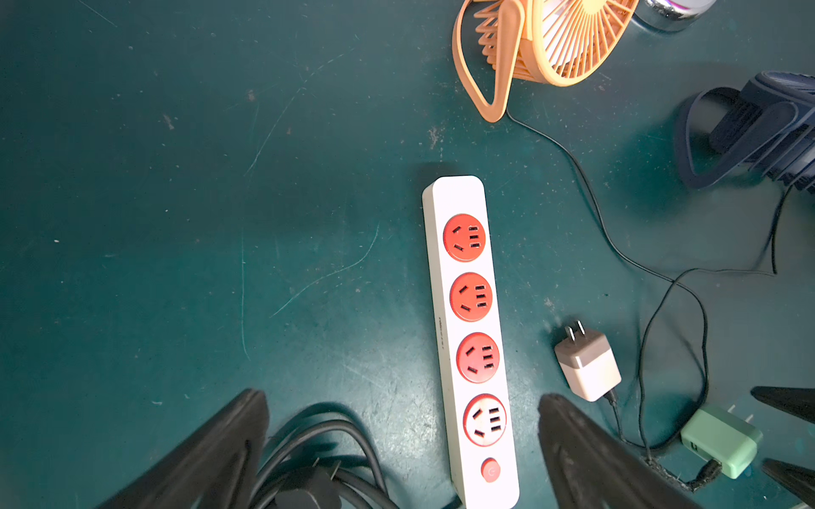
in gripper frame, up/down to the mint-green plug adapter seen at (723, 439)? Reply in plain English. Around 187 mm down, I think.
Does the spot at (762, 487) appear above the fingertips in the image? No.
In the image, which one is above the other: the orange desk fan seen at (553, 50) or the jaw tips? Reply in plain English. The orange desk fan seen at (553, 50) appears above the jaw tips in the image.
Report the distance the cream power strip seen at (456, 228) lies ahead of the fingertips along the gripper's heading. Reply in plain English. 144 mm more.
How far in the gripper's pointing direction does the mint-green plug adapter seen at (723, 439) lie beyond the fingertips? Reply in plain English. Something like 102 mm.
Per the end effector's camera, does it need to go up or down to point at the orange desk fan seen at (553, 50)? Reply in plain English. Go up to aim at the orange desk fan seen at (553, 50).
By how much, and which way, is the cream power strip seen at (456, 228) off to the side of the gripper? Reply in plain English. Probably 42 mm to the right.
